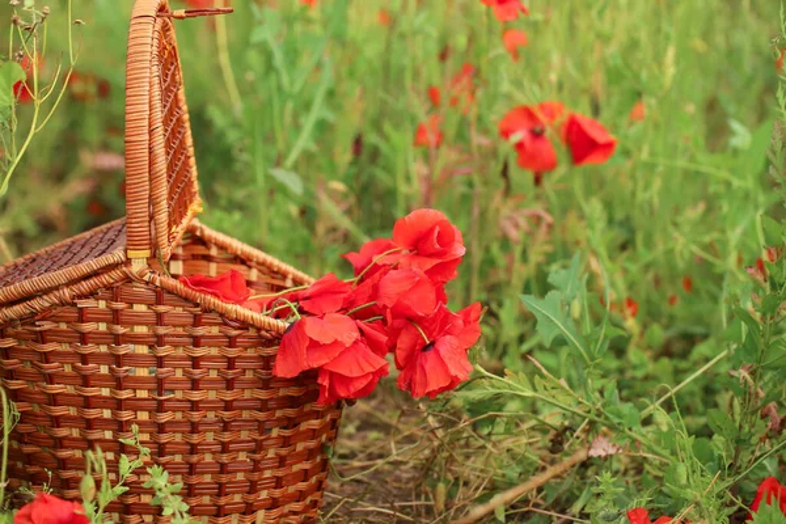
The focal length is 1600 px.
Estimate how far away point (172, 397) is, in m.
1.043
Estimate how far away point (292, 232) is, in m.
1.552
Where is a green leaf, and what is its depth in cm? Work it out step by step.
Location: (553, 320)
Endpoints: (531, 295), (586, 359)
Span in the image = sqrt((586 - 531)**2 + (359 - 295)**2) = 84 px
Physical span ~ 6.1 cm
Distance from the camera = focal length * physical span / span in the image = 1600 * 6.1 / 84 = 116.2 cm
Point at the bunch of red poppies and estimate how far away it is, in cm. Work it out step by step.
Location: (375, 315)
Endpoints: (181, 280), (477, 304)
Span in the image = sqrt((477 - 181)**2 + (304 - 280)**2) = 297 px
Physical span ~ 19.4 cm
Distance from the camera = focal length * physical span / span in the image = 1600 * 19.4 / 297 = 104.5 cm
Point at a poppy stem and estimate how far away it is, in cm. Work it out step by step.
Location: (278, 294)
Endpoints: (249, 299), (307, 287)
Span in the image = sqrt((307 - 249)**2 + (299 - 287)**2) = 59 px
Physical span ~ 4.0 cm
Distance from the camera = focal length * physical span / span in the image = 1600 * 4.0 / 59 = 108.5 cm
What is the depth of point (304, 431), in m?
1.093
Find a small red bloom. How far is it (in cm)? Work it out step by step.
Location: (435, 350)
Endpoints: (398, 387), (480, 304)
Span in the image = sqrt((480 - 398)**2 + (387 - 304)**2) = 117 px
Physical span ~ 7.5 cm
Distance from the camera = focal length * physical span / span in the image = 1600 * 7.5 / 117 = 102.6 cm
